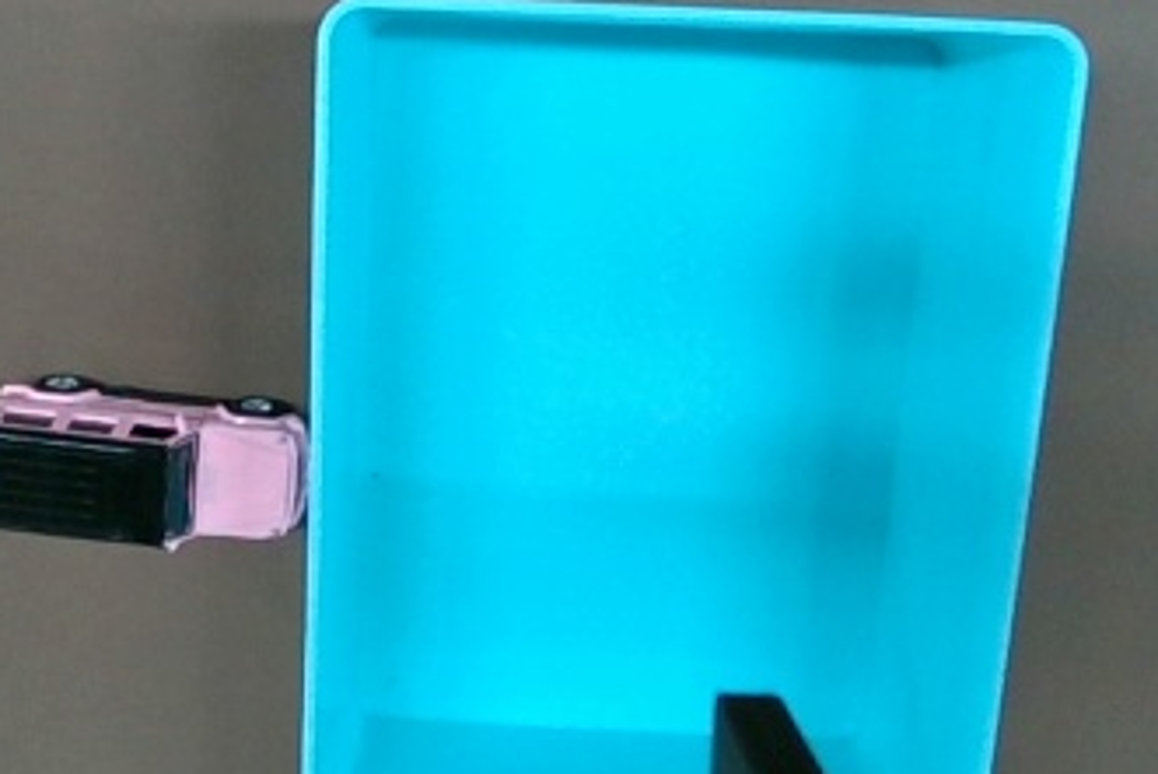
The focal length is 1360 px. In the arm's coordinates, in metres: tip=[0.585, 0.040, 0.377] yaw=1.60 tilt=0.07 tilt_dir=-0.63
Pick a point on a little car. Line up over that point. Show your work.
Little car: at (78, 457)
Going straight down, the gripper lands at: (423, 212)
Gap right in the image ≈ -0.129 m
Gap up in the image ≈ -0.084 m
Image right, in the arm's axes = (cos(yaw), sin(yaw)) = (cos(1.60), sin(1.60)) = (-0.029, 1.000)
Image up, in the arm's axes = (-sin(yaw), cos(yaw)) = (-1.000, -0.029)
Move = gap right × image right + gap up × image up = -0.129 × (-0.029, 1.000) + (-0.084) × (-1.000, -0.029) = (0.088, -0.127) m
Target = tip + move = (0.585, 0.040) + (0.088, -0.127) = (0.673, -0.087) m
Length of the move = √(0.088² + (-0.127)²) = 0.155 m
Lined up to begin with (within 0.02 m)? 0.155 ≥ 0.02, so no
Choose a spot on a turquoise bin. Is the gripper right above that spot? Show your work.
Turquoise bin: at (683, 288)
Going straight down, the gripper lands at: (423, 212)
Gap right in the image ≈ 0.102 m
Gap up in the image ≈ -0.032 m
Image right, in the arm's axes = (cos(yaw), sin(yaw)) = (cos(1.60), sin(1.60)) = (-0.029, 1.000)
Image up, in the arm's axes = (-sin(yaw), cos(yaw)) = (-1.000, -0.029)
Move = gap right × image right + gap up × image up = 0.102 × (-0.029, 1.000) + (-0.032) × (-1.000, -0.029) = (0.029, 0.103) m
Target = tip + move = (0.585, 0.040) + (0.029, 0.103) = (0.614, 0.143) m
Length of the move = √(0.029² + 0.103²) = 0.107 m
Lined up (within 0.02 m)? 0.107 ≥ 0.02, so no
